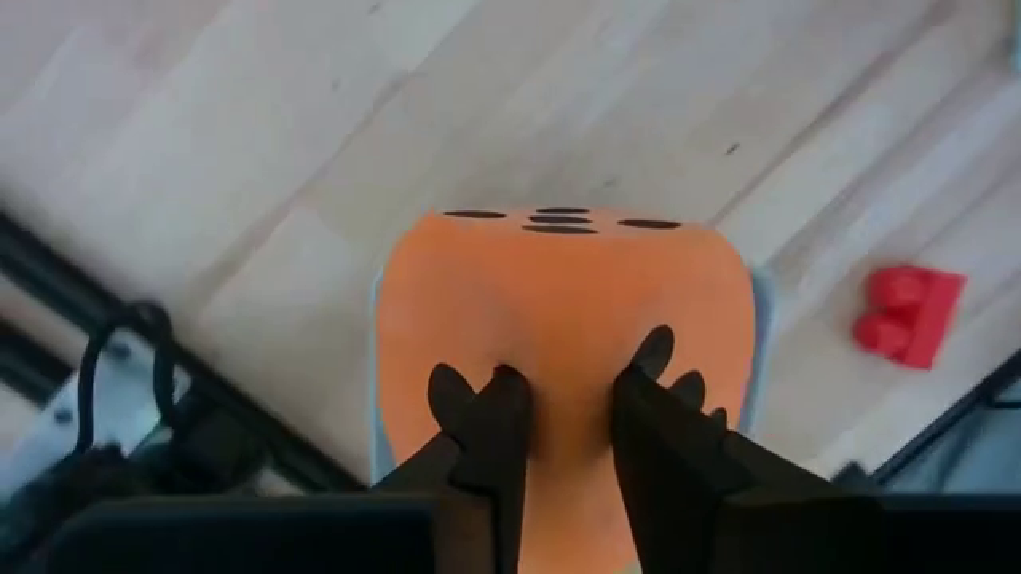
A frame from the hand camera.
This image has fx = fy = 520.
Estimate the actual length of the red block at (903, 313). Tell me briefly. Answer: Lengthwise, the red block at (903, 313) comes in at around 0.065 metres.
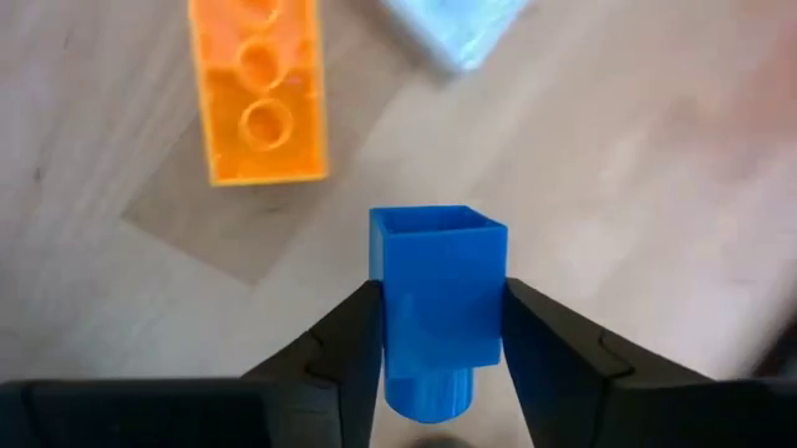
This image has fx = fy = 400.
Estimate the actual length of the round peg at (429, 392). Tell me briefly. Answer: Lengthwise, the round peg at (429, 392) comes in at around 0.022 metres.
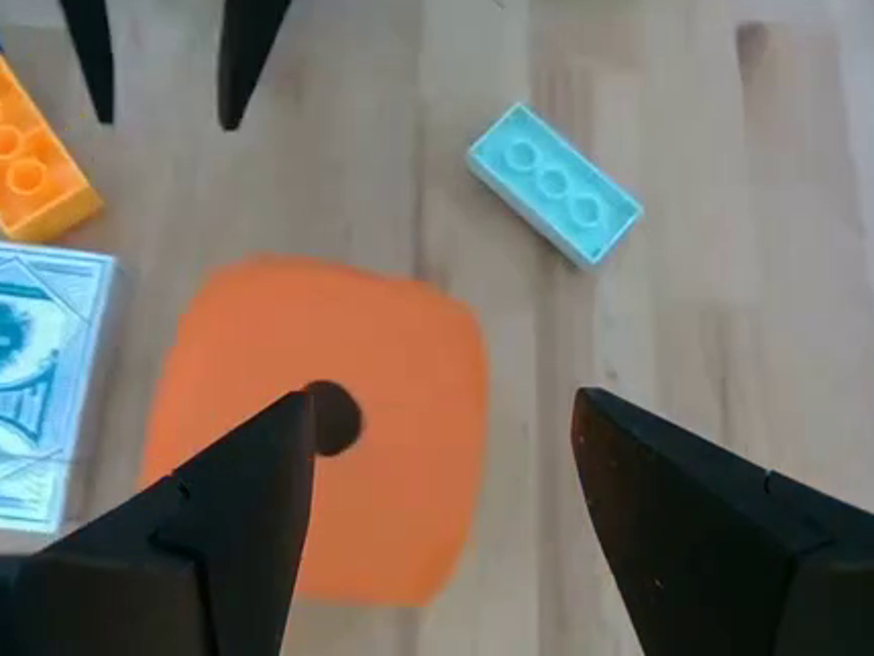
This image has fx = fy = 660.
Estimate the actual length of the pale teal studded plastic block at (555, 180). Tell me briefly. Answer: Lengthwise, the pale teal studded plastic block at (555, 180) comes in at around 0.065 metres.
